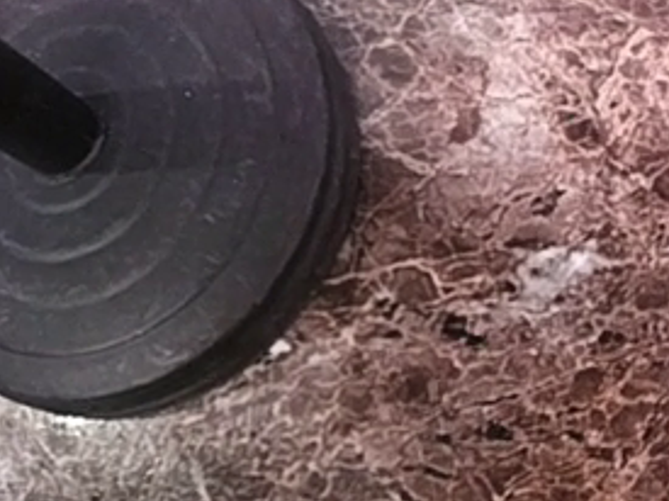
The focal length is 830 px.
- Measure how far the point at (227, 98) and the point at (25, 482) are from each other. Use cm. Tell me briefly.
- 9.3 cm or so.
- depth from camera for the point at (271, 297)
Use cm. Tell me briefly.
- Estimated at 15.1 cm.
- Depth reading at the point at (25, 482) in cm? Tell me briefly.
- The camera is 16.8 cm from the point at (25, 482).
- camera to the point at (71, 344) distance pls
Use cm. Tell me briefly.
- I'd say 15.5 cm.
